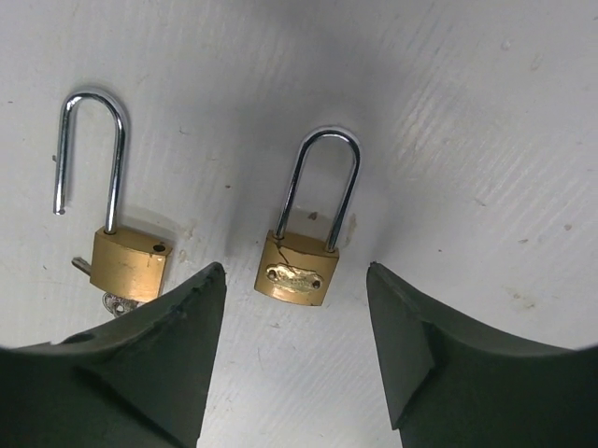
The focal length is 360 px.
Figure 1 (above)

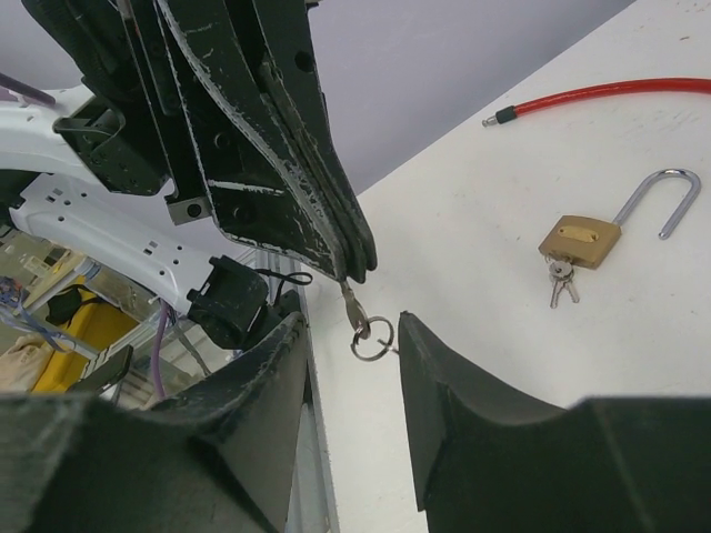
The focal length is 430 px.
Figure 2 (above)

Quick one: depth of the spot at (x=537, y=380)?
Around 34.9 centimetres
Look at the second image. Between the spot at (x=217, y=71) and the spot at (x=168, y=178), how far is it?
Around 15.5 centimetres
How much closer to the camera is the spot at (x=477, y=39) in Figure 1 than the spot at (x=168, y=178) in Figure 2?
16.5 centimetres
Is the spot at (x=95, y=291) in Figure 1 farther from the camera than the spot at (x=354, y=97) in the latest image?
No
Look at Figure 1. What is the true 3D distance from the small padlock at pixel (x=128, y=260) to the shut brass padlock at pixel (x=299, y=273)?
Around 6.8 centimetres
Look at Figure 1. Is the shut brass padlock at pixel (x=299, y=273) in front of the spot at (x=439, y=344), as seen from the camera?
No
